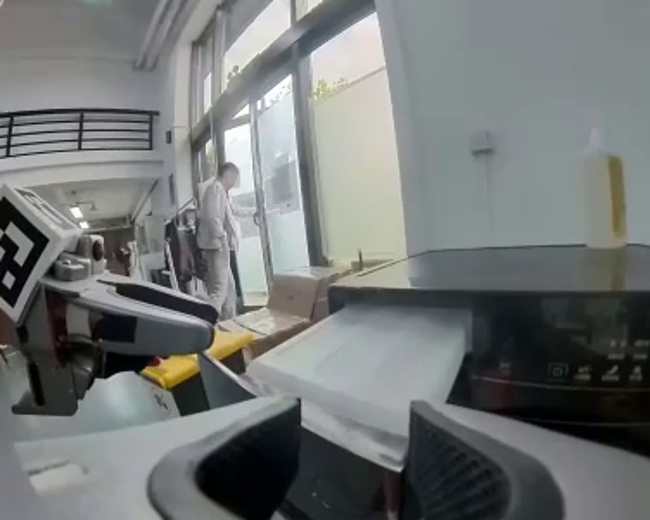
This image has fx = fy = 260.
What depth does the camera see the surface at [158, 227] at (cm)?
around 422.2 centimetres
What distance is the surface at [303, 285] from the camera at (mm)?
around 1495 millimetres
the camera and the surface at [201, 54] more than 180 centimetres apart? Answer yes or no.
yes
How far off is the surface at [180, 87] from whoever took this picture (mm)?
around 3359 millimetres
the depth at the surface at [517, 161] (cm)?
around 76.7 centimetres
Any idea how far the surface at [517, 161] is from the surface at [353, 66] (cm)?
around 135.4 centimetres
